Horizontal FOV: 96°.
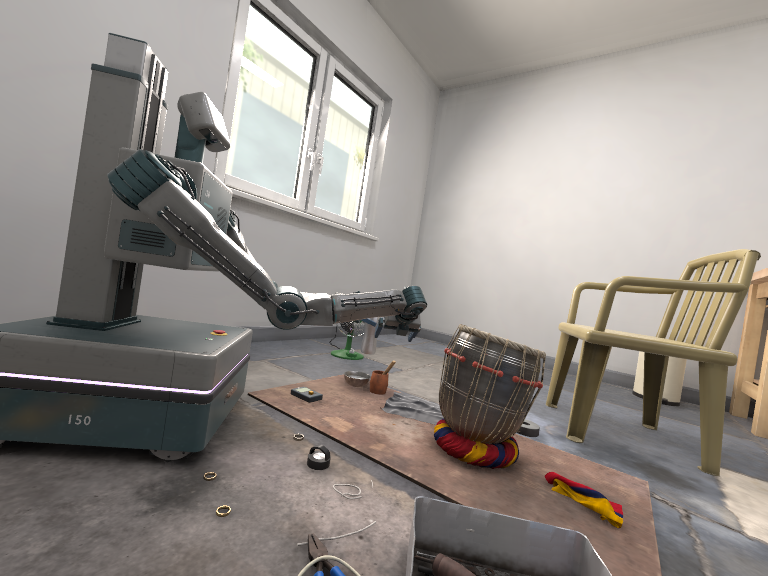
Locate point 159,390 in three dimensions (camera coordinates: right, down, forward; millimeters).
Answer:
(-510, 233, 783)

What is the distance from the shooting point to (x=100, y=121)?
867 mm

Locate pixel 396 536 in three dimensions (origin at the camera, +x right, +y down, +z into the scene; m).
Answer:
(0.024, 0.486, 0.674)

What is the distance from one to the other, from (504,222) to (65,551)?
3234 millimetres

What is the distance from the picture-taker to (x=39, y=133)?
51.75 inches

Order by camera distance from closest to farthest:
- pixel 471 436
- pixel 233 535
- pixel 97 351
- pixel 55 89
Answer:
pixel 233 535, pixel 97 351, pixel 471 436, pixel 55 89

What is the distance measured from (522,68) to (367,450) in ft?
11.474

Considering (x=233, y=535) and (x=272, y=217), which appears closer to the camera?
(x=233, y=535)

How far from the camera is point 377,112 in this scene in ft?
9.785

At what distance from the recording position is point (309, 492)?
2.523 feet

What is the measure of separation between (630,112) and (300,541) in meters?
3.425

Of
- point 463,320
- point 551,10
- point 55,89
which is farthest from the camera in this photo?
point 463,320

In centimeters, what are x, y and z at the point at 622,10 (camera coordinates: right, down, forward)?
(164.7, -191.6, 238.3)

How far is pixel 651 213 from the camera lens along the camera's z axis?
2548mm

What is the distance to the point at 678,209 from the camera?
8.074 feet

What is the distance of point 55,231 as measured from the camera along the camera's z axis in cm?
138.5

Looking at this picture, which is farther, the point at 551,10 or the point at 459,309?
the point at 459,309

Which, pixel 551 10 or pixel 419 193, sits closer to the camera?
pixel 551 10

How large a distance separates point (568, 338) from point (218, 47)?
2.314 m

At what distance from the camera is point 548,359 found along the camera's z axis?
9.355ft

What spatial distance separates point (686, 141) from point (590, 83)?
87.4cm

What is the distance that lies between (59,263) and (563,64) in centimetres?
374.9

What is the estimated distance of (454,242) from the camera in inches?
134.95
